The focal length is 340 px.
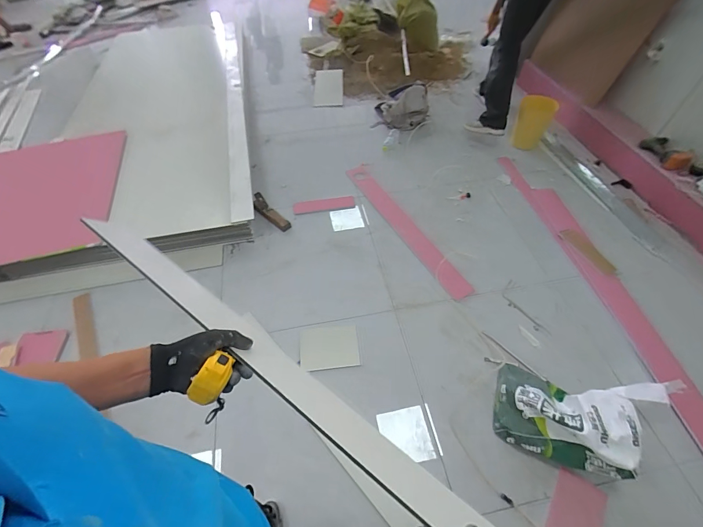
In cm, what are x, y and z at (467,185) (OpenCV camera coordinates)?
(59.2, -39.7, 172.3)

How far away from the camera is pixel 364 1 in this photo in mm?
1754

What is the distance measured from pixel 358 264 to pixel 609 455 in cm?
113.7

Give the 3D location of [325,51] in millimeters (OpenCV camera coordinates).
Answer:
(-152, -1260, 2008)

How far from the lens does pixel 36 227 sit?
1.863 m

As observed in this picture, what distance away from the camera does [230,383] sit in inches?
18.64

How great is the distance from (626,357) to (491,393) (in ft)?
1.709

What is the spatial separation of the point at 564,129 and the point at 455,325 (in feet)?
3.426

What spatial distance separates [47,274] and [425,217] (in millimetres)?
1727

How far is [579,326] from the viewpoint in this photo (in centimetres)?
133.5

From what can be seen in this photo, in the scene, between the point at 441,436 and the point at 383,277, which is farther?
the point at 383,277

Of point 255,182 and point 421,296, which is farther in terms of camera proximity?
point 255,182

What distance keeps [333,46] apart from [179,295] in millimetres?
1630

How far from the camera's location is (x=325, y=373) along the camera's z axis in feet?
4.554

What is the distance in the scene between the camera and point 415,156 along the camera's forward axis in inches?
74.07

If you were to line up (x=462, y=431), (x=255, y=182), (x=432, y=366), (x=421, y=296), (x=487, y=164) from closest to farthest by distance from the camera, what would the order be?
(x=462, y=431)
(x=432, y=366)
(x=421, y=296)
(x=487, y=164)
(x=255, y=182)

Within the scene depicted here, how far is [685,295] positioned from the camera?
50.11 inches

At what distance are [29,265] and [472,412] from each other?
188.4cm

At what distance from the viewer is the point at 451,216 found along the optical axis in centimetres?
169.0

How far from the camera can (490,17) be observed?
159.6cm

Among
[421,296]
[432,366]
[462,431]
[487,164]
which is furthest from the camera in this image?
[487,164]

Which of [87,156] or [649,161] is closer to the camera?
[649,161]

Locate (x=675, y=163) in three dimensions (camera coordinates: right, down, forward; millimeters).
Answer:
(1264, -392, 1318)
